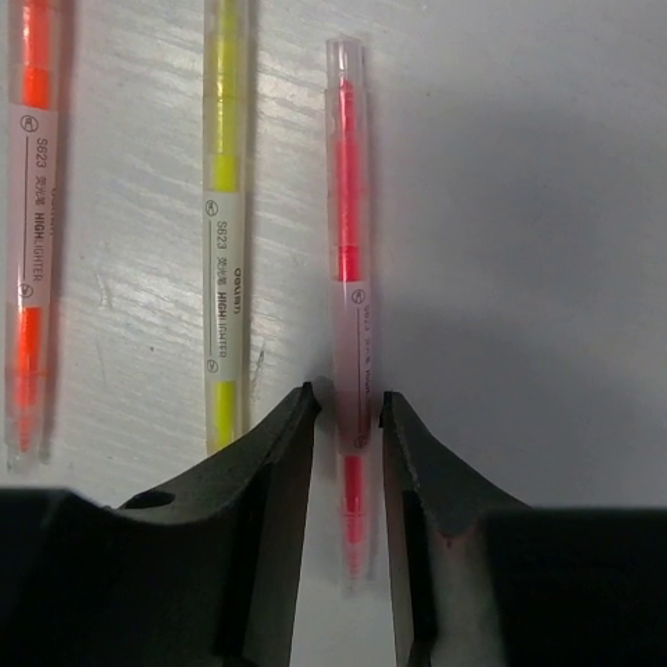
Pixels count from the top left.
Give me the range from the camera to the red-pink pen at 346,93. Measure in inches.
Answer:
4.9
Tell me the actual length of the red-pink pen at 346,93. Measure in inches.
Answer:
5.9
